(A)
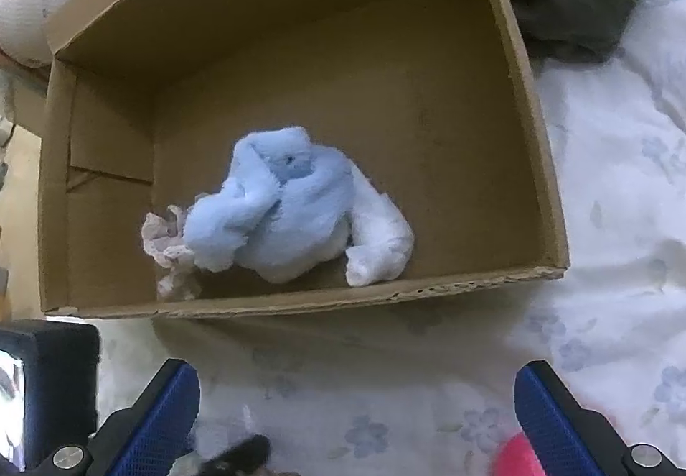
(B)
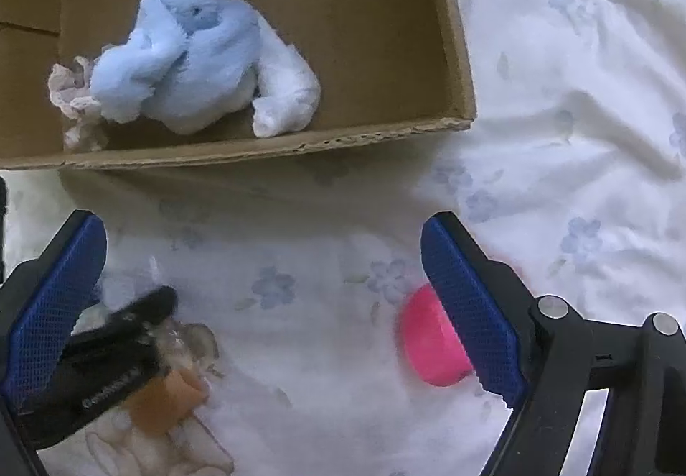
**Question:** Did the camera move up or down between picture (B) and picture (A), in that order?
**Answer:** up

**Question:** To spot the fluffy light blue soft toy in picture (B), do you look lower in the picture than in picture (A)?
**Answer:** no

